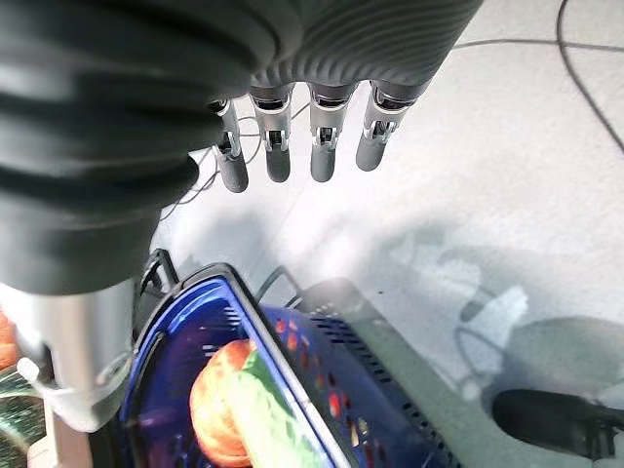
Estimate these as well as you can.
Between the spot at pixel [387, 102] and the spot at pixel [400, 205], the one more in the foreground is the spot at pixel [387, 102].
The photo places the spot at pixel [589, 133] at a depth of 50 cm.
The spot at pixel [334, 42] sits 8 cm from the camera.
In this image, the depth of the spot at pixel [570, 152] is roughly 51 cm.
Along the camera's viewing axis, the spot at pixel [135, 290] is 7 cm out.
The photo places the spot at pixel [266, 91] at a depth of 11 cm.
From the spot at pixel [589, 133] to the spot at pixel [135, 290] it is 70 cm.
